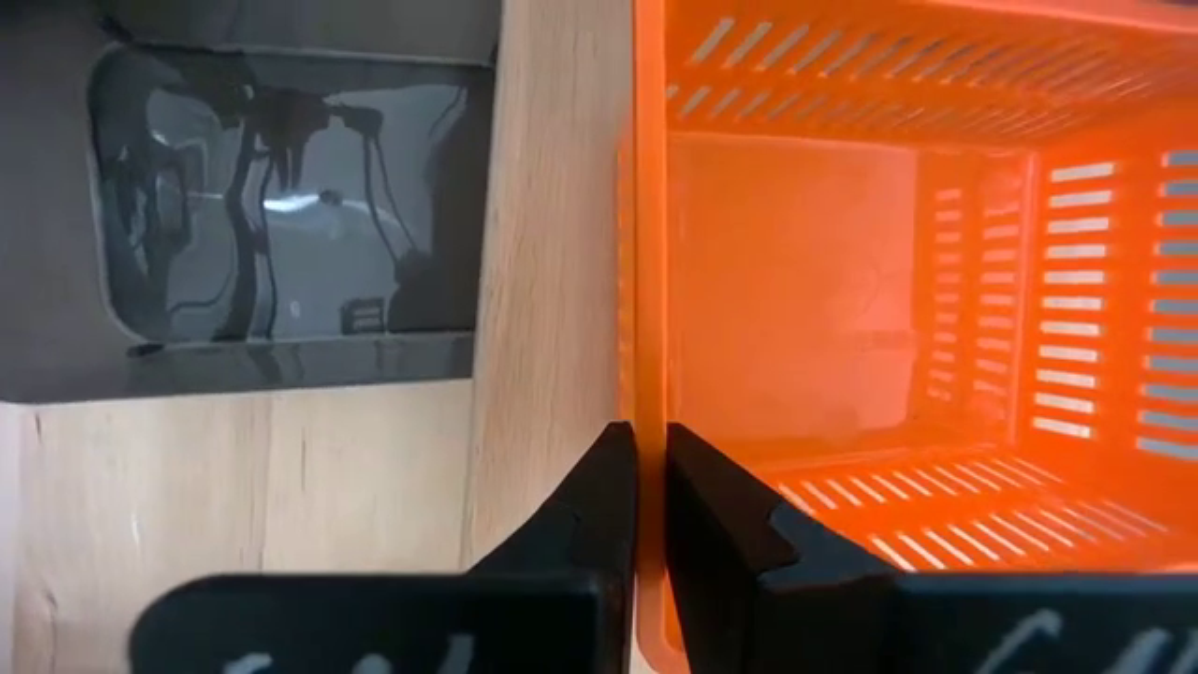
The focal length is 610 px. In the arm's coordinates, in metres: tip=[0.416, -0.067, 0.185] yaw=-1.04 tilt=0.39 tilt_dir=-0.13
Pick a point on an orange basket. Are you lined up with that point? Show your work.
Orange basket: at (908, 165)
Spot straight below the gripper: (599, 410)
Offset right in the picture ≈ 0.123 m
Offset up in the picture ≈ 0.074 m
Picture right, in the arm's axes = (cos(yaw), sin(yaw)) = (cos(-1.04), sin(-1.04)) = (0.506, -0.862)
Picture up, in the arm's axes = (-sin(yaw), cos(yaw)) = (0.862, 0.506)
Move = offset right × picture right + offset up × picture up = 0.123 × (0.506, -0.862) + 0.074 × (0.862, 0.506) = (0.126, -0.069) m
Target = tip + move = (0.416, -0.067) + (0.126, -0.069) = (0.542, -0.136) m
Distance to move = √(0.126² + (-0.069)²) = 0.144 m
Lined up (within 0.02 m)? 0.144 ≥ 0.02, so no
